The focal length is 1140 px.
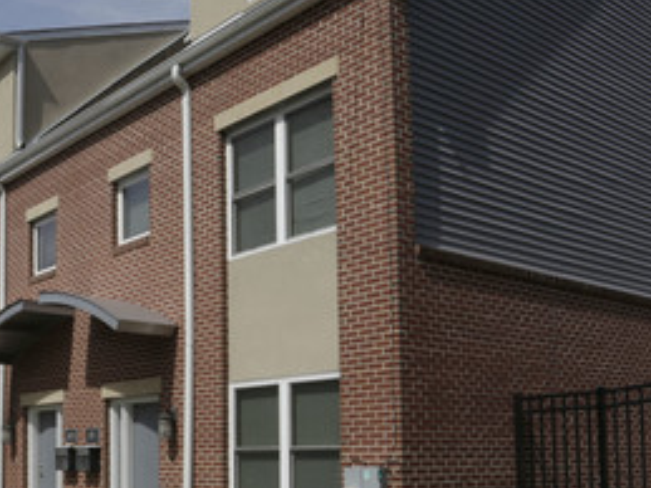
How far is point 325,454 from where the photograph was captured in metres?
12.4

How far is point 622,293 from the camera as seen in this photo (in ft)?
50.7

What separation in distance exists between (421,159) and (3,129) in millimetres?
11405

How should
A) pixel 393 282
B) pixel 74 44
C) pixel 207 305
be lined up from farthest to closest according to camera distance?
pixel 74 44 > pixel 207 305 > pixel 393 282

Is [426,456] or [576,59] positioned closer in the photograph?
[426,456]

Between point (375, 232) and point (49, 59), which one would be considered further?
point (49, 59)

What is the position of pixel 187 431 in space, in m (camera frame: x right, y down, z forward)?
(-1.74, 2.36, 14.25)

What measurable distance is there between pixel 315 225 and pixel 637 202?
561 centimetres

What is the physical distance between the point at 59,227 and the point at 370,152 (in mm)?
7787

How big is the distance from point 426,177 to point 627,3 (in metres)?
6.17

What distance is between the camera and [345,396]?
12023 mm

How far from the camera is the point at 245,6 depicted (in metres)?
14.5

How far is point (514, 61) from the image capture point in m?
14.3

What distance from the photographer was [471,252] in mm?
12963

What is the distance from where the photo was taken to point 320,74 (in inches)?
507

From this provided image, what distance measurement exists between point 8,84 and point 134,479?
353 inches

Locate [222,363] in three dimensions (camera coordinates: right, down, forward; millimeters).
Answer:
(-1255, 1452, 13814)

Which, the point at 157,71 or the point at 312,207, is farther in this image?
the point at 157,71

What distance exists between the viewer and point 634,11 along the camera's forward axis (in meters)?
17.2

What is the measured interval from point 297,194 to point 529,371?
3276 millimetres

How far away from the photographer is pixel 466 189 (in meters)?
13.1

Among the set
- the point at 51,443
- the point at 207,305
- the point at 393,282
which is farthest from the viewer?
the point at 51,443

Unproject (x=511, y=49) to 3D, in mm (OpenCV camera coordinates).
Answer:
(2193, -2350, 14283)
